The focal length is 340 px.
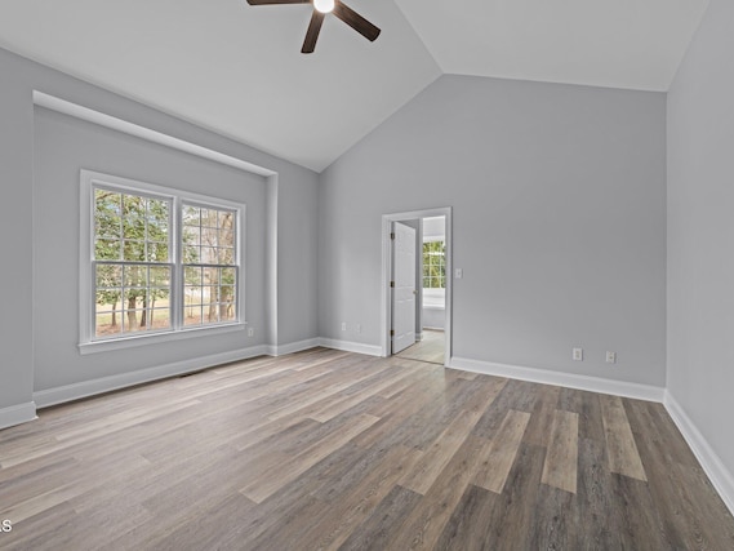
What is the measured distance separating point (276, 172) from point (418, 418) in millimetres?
3850

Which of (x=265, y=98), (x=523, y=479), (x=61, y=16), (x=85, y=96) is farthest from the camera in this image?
(x=265, y=98)

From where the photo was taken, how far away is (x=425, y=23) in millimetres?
3428

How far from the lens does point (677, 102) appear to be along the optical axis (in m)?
2.76

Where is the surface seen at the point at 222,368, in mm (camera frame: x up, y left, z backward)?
(-1181, 1823, -4396)

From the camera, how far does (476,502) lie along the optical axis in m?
1.78

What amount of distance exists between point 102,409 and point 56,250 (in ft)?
4.96

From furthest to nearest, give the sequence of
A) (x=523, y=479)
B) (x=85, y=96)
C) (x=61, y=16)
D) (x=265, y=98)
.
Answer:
1. (x=265, y=98)
2. (x=85, y=96)
3. (x=61, y=16)
4. (x=523, y=479)

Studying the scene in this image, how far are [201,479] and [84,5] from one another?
11.2ft

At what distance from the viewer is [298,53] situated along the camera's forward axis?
11.4 ft

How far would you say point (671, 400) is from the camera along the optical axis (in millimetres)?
2896

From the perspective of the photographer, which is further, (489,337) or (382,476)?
(489,337)

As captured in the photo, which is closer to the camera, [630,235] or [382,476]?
[382,476]

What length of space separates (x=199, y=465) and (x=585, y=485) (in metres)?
2.35

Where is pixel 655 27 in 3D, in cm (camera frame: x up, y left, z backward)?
(187, -218, -245)

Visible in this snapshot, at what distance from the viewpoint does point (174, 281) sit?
4183 millimetres

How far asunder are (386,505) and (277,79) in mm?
4002

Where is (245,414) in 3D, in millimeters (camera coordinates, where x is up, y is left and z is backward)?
(-1194, 1029, -2951)

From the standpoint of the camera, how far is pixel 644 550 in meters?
1.44

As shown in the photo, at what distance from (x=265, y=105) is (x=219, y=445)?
353 cm

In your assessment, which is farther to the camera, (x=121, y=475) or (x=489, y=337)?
(x=489, y=337)

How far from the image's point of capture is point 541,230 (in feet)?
12.2

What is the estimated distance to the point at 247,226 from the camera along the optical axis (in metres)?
4.91
